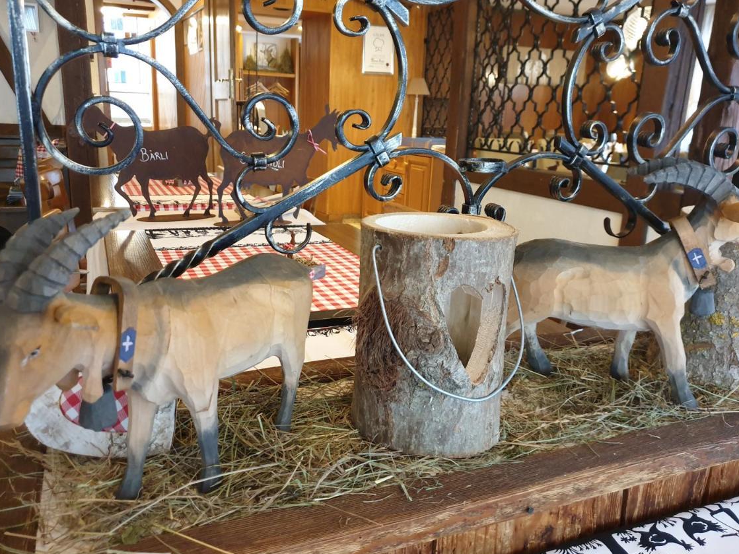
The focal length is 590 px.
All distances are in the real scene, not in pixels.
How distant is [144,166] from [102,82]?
1.45 meters

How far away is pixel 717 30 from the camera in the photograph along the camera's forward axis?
1.15m

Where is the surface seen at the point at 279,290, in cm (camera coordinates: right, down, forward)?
(-10, 2, 68)

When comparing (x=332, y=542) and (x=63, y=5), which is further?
(x=63, y=5)

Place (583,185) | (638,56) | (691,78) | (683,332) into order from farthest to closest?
(638,56), (583,185), (691,78), (683,332)

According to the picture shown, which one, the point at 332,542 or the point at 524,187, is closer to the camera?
the point at 332,542

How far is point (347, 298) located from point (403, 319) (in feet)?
2.78

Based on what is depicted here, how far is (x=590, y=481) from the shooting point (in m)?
0.77

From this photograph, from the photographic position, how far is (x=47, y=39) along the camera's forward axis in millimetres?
3283

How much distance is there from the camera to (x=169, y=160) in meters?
2.16

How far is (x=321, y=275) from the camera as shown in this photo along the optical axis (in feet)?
3.34

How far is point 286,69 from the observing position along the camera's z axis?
220 inches

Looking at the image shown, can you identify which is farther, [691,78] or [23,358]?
[691,78]

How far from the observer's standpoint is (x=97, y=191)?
8.86 ft

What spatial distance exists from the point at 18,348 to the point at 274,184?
172cm

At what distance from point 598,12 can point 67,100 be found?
77.0 inches

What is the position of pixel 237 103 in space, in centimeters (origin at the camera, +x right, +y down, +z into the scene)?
(-66, -86, 293)

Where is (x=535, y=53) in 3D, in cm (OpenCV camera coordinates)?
(162, -218, 579)

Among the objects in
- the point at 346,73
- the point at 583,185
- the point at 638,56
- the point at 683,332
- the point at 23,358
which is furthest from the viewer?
the point at 346,73

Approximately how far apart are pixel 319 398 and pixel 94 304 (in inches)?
16.9

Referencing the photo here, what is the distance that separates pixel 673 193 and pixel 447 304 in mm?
953

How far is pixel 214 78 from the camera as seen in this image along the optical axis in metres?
3.75

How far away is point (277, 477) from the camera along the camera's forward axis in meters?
0.70
